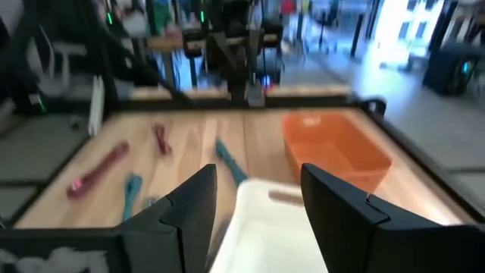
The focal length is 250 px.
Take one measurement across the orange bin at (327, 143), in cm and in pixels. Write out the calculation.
Actual size ≈ 21.4 cm
Opposite edges: (285, 140), (389, 159)
Apparent size = √((389 - 285)² + (159 - 140)²) = 106 px
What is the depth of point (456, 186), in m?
0.43
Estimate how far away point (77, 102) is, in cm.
73.3
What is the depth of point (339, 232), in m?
0.07
